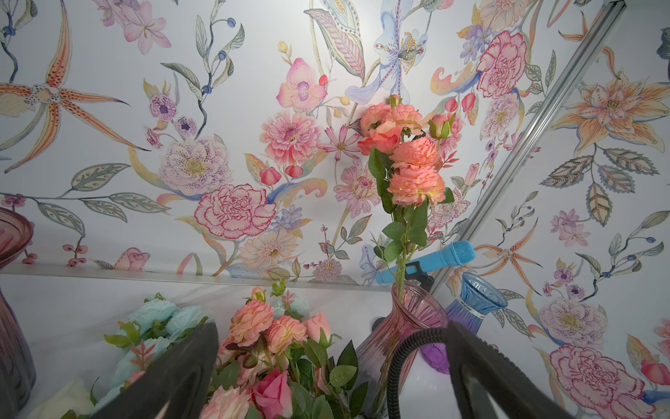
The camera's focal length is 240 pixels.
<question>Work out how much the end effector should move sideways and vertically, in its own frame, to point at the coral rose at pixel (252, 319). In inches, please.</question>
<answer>Left: 4.5 inches; down: 8.0 inches.</answer>
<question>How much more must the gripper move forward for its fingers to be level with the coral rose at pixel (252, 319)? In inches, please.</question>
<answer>Approximately 6.7 inches.</answer>
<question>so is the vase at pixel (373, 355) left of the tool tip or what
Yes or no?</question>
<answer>No.</answer>
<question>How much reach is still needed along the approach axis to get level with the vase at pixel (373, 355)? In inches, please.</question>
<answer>Approximately 7.2 inches.</answer>
